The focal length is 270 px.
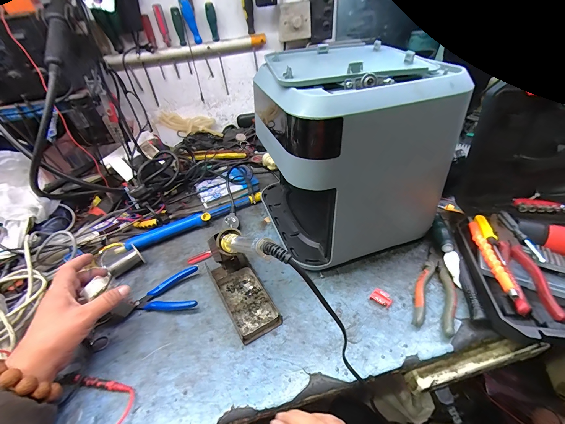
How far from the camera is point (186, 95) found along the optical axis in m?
0.855

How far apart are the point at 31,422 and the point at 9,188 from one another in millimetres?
430

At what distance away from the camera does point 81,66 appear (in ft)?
1.558

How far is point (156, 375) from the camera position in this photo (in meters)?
0.384

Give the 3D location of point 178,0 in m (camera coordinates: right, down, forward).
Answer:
(-0.256, -0.519, 0.674)

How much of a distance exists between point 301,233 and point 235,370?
258 millimetres

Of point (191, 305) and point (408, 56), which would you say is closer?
point (408, 56)

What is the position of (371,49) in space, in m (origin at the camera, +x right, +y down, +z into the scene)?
(0.162, -0.296, 0.498)

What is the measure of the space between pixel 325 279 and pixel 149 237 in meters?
0.376

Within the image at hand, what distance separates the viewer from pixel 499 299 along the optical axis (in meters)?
0.426

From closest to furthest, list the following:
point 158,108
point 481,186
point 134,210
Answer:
point 481,186 → point 134,210 → point 158,108

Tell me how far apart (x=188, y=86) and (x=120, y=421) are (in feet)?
2.683

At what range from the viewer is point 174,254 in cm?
56.6

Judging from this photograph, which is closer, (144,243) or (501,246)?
(501,246)

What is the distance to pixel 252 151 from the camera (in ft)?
2.822

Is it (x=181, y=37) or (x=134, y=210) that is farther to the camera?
(x=181, y=37)

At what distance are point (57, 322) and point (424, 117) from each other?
0.551 m

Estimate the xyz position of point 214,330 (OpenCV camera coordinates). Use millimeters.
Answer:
(-106, 186, 429)

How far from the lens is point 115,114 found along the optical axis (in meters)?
0.621

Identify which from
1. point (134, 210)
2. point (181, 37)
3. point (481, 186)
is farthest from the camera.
point (181, 37)

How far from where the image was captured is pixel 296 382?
36.3cm

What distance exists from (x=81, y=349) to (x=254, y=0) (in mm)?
851

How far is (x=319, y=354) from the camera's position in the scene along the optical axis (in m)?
0.389
